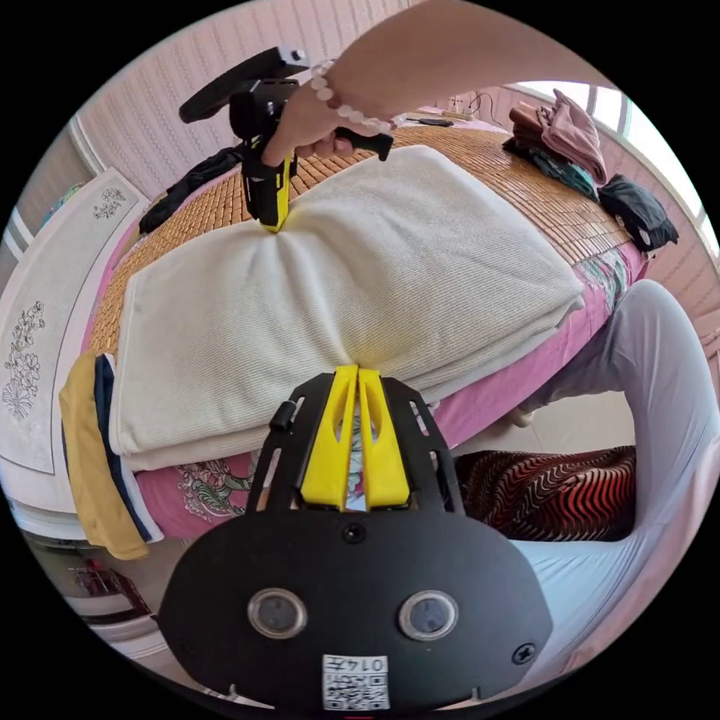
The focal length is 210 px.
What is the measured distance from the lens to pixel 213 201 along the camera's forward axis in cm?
51.8

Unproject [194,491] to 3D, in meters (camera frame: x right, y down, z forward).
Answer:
(-0.238, 0.186, 0.212)

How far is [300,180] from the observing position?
44.8 cm

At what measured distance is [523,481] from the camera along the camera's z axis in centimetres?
30.1

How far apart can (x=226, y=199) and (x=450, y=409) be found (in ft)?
2.67

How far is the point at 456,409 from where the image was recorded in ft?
0.71

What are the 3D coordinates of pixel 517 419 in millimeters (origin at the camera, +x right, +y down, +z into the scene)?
(588, 216, 648)

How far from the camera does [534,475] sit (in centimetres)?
28.4

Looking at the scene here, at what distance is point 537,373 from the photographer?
0.23m

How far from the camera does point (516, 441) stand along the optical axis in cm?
70.6

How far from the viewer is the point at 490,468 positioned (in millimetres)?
435

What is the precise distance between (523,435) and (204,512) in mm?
1053

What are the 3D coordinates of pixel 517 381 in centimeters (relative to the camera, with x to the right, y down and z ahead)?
(20.2, 2.7, 22.8)

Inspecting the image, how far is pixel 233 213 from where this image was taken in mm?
423
